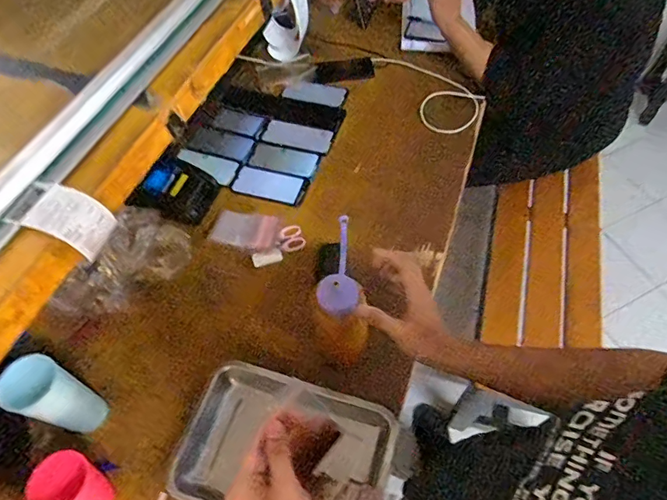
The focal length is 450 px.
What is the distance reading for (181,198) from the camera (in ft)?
3.08

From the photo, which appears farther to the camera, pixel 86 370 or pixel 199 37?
pixel 86 370

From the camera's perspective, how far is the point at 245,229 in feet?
3.08

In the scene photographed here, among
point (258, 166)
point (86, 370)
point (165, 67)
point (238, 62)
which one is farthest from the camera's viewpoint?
point (238, 62)

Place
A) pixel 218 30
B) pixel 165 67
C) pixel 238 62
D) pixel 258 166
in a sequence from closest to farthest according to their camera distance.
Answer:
pixel 165 67
pixel 218 30
pixel 258 166
pixel 238 62

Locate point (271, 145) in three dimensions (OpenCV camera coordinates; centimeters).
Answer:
(-14.6, -24.7, 107.1)

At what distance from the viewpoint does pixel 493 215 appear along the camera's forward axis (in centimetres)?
125.4

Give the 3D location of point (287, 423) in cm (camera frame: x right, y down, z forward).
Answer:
(-4.2, 16.1, 42.1)

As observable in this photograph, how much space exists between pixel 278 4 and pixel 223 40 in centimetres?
20.5

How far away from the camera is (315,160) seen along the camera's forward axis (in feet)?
3.38

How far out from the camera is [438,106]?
109.4 cm

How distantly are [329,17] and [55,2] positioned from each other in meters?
0.80

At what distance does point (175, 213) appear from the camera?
918mm

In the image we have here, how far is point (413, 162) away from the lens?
1.05 metres

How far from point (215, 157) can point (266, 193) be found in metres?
0.15

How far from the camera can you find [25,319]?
1.484ft

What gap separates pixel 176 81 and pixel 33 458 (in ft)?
1.93

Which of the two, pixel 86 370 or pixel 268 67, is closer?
pixel 86 370

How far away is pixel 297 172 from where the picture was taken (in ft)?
3.33

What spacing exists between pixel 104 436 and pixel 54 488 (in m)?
0.15

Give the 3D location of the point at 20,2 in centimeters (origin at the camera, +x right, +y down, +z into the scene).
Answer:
(-47.7, -37.9, 70.6)

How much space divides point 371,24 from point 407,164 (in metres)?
0.54

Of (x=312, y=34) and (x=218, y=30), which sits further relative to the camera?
(x=312, y=34)
